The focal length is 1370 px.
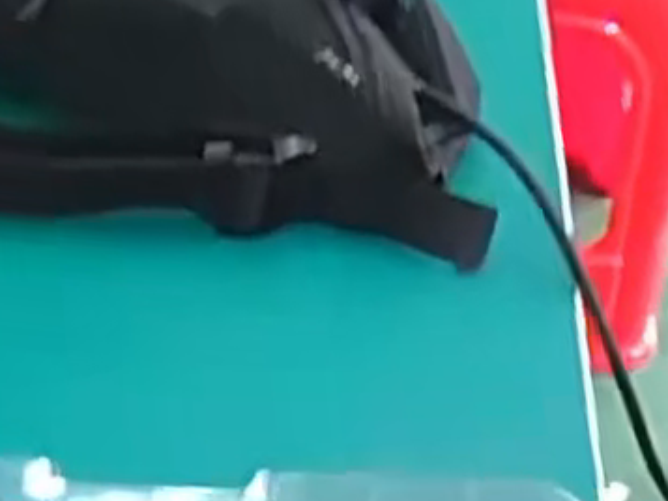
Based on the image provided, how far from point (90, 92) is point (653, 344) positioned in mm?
1027

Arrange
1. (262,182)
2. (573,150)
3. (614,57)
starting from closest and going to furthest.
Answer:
(262,182)
(614,57)
(573,150)

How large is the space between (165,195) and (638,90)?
92.6 centimetres

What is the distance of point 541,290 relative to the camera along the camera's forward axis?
0.489 m

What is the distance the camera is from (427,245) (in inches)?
18.93

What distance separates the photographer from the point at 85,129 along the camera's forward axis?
48.4cm

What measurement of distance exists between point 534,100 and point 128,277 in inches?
46.54

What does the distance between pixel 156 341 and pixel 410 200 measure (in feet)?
0.366

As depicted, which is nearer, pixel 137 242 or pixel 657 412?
pixel 137 242

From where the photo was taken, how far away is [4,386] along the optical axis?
0.529 metres

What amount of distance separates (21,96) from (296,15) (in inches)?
4.16

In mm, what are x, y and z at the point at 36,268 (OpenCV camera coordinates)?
(-108, 6, 492)

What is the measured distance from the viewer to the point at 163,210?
47.7 cm

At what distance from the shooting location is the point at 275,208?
0.475 metres

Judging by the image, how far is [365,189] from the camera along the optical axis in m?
0.478

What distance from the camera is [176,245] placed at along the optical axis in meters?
0.485

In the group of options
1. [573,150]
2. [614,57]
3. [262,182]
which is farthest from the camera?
[573,150]

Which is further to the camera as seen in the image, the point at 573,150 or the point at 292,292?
the point at 573,150

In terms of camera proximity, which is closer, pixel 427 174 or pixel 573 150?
pixel 427 174

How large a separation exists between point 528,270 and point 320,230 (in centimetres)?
7.4

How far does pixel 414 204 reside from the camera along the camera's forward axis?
0.476m

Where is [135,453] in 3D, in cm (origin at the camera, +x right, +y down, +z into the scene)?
(-7.9, 8.1, 54.3)

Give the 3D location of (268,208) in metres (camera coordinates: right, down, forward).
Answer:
(-0.023, -0.015, 0.474)
